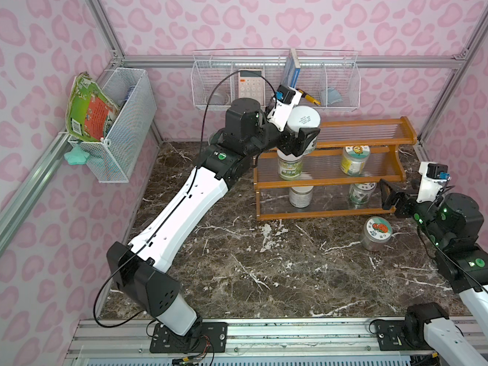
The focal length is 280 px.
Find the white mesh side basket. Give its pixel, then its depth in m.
(113, 159), 0.742 m
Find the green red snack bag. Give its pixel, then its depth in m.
(90, 114), 0.755 m
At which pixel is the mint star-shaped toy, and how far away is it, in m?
(77, 155), 0.639 m
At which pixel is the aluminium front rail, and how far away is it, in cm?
(340, 342), 74.1 cm
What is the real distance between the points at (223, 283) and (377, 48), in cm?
93.4
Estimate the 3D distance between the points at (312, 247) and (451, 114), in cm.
75.5
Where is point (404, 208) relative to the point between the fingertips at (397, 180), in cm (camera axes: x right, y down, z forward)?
-2.1, 5.8, -8.7
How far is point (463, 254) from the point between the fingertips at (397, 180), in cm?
24.0
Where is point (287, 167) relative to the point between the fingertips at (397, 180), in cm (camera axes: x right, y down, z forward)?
-27.9, -3.3, 13.5
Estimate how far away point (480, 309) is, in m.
0.466
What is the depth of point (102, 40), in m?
0.886
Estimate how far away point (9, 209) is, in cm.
56.1
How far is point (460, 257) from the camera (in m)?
0.507
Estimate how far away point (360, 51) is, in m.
0.970
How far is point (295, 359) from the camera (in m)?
0.718
